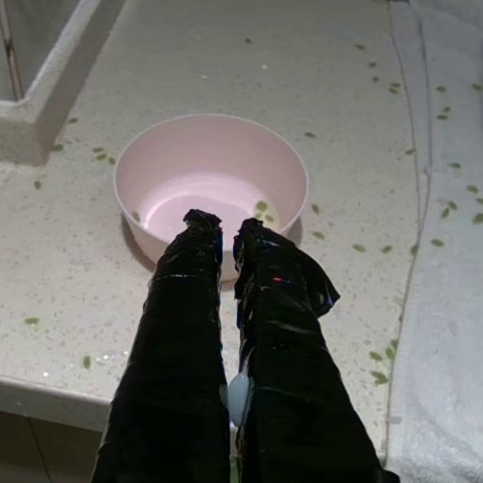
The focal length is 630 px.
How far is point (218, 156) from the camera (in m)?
0.449
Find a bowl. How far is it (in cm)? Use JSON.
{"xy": [210, 162], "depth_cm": 45.2}
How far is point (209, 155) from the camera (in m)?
0.448
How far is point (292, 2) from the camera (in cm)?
62.5
